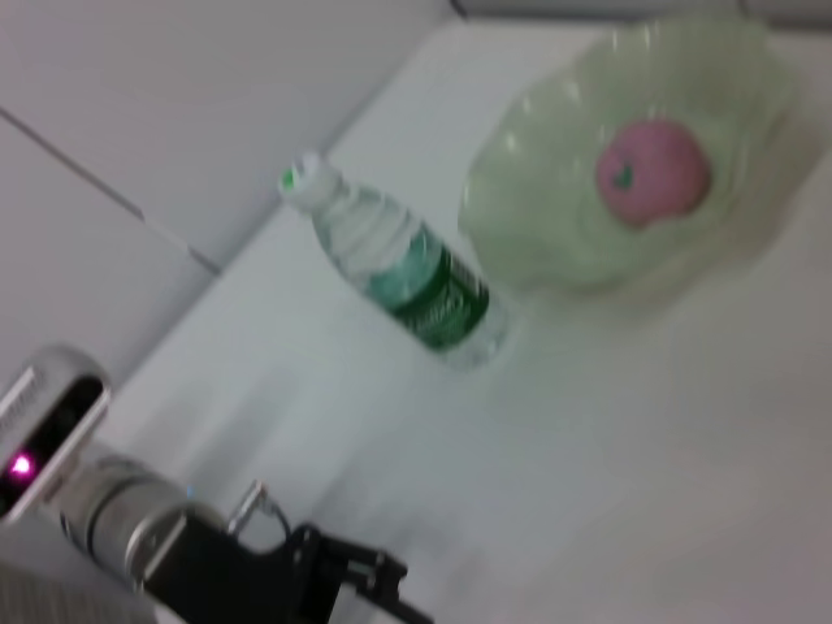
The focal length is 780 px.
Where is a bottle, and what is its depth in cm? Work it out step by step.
Pixel: (380, 246)
Endpoints: (362, 294), (424, 223)
Apparent size = sqrt((424 - 362)^2 + (294 - 223)^2) = 94 px
Actual size: about 5.7 cm
Distance = focal length * actual size / apparent size = 780 * 5.7 / 94 = 47.3 cm
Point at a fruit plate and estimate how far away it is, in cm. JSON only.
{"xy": [538, 224], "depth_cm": 54.8}
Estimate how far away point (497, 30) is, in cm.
79.5
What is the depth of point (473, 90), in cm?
75.1
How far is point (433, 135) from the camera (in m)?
0.748
